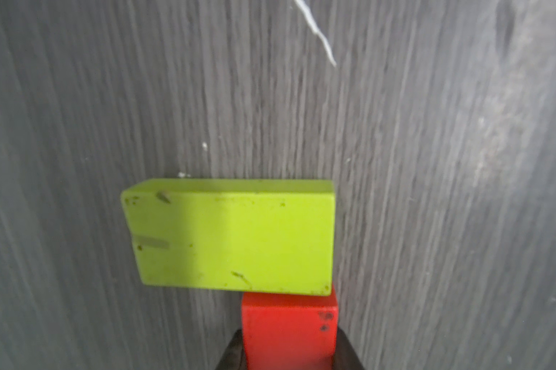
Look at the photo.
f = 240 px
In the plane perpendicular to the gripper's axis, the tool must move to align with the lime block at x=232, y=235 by 15 mm left and 51 mm up.
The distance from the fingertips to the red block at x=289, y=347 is 21 mm.
